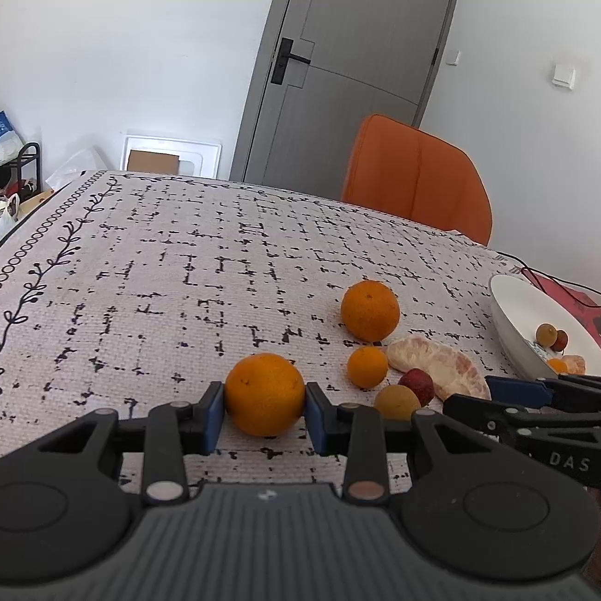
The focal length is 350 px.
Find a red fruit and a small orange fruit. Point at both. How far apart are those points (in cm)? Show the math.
Red fruit: pixel (417, 380), depth ≈ 18.5 cm
Small orange fruit: pixel (263, 389), depth ≈ 13.6 cm
Offset across the image ≈ 9.0 cm
Depth offset = 18.5 - 13.6 = 4.9 cm
Distance = sqrt(offset across the image^2 + depth offset^2) = sqrt(9.0^2 + 4.9^2) = 10.2 cm
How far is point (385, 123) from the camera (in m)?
0.68
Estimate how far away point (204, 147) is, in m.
1.47
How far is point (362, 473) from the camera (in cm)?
6.6
